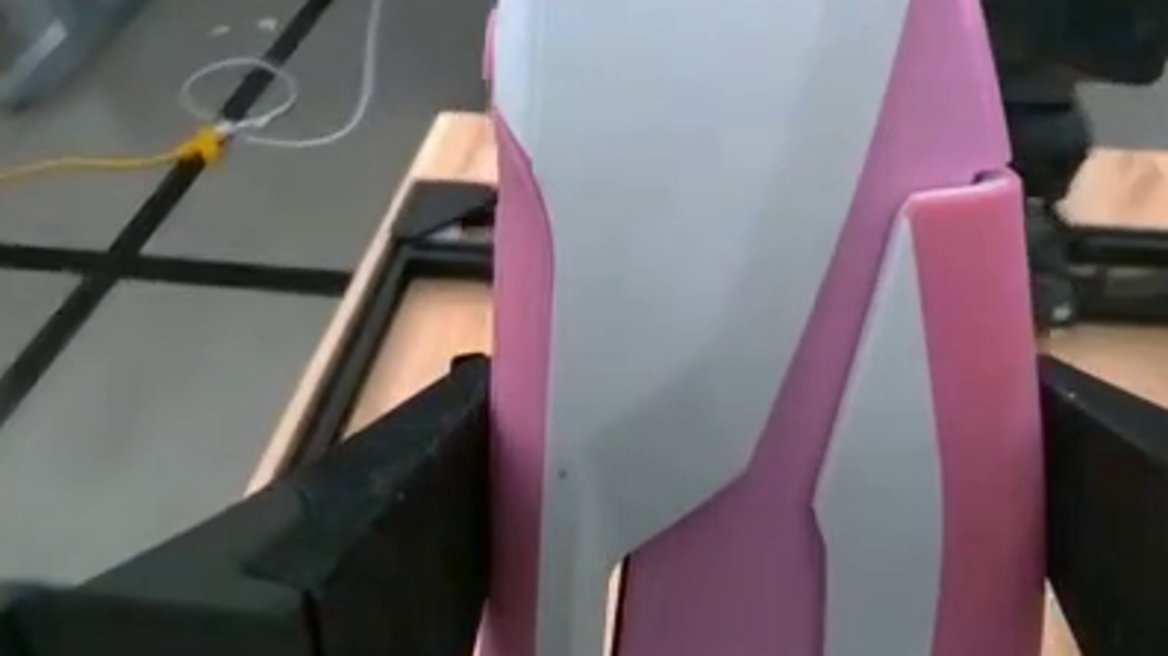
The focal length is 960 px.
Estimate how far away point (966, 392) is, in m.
0.086
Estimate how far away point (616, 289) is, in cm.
8.3
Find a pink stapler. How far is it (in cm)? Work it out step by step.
Location: (769, 398)
Edge pixels: (495, 308), (1028, 308)
Apparent span = 1028 − 495 = 533 px
True span ≈ 4.9 cm
Depth = focal length × true span / apparent span = 960 × 4.9 / 533 = 8.8 cm
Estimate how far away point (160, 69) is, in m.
2.443
